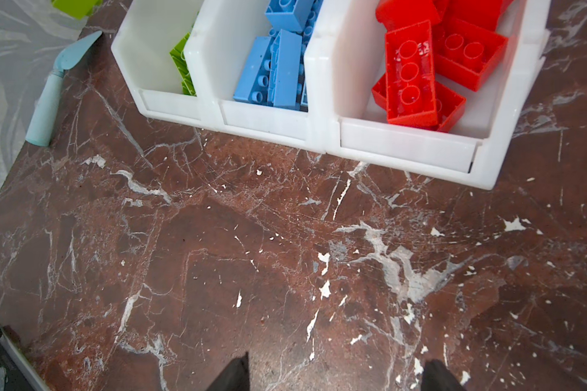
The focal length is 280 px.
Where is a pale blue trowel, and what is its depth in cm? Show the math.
Location: (41, 126)
Edges: (32, 143), (82, 37)
Span in the image = sqrt((82 - 32)**2 + (143 - 37)**2) = 117 px
True span ~ 17.5 cm
Depth = focal length * true span / span in the image = 280 * 17.5 / 117 = 41.9 cm
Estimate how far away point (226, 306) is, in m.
0.26
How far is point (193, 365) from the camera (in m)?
0.25
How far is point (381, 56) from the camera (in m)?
0.24
